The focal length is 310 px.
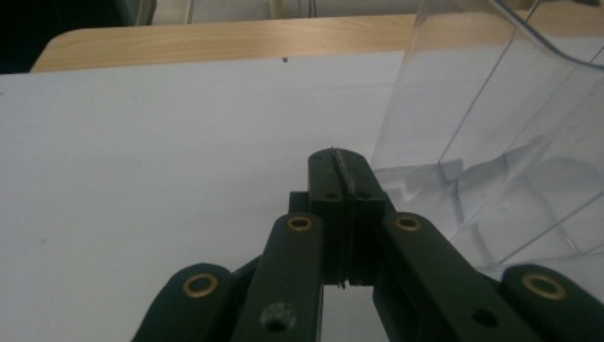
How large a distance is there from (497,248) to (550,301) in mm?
96

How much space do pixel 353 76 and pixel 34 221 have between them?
0.203 meters

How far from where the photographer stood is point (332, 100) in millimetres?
206

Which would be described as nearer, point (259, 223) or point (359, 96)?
point (259, 223)

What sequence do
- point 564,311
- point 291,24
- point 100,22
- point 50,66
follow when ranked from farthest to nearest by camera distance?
point 100,22
point 291,24
point 50,66
point 564,311

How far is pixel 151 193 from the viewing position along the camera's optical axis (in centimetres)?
15.5

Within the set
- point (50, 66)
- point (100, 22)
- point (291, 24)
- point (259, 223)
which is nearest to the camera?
point (259, 223)

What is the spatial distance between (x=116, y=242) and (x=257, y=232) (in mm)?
63

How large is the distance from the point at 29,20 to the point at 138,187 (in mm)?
1126

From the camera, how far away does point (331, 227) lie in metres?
0.080

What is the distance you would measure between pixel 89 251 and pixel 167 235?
33mm

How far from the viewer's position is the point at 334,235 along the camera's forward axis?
3.17 inches

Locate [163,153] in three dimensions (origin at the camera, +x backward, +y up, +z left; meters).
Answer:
(-0.171, 0.010, 0.077)

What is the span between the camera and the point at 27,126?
179 mm

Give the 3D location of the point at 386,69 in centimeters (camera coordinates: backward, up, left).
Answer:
(-23.2, 7.7, -6.3)

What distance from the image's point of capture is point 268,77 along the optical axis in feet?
0.715

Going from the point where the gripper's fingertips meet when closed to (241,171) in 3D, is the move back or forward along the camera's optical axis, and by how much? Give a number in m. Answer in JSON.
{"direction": "forward", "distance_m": 0.054}

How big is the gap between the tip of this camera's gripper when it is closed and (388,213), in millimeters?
33

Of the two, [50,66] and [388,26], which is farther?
[388,26]

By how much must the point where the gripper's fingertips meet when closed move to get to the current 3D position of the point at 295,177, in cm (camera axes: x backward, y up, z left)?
(-5.3, -0.1, 1.3)

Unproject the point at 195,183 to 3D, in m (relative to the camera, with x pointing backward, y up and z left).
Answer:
(-0.159, -0.006, 0.055)

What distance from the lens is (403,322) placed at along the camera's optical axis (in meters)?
0.065

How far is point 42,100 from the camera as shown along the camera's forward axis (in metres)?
0.193

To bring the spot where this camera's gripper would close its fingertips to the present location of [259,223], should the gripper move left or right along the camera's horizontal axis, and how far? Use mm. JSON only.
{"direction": "left", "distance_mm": 30}

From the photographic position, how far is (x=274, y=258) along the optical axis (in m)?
0.062

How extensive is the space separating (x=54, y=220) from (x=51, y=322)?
4.8cm

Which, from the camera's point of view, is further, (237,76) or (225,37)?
(225,37)
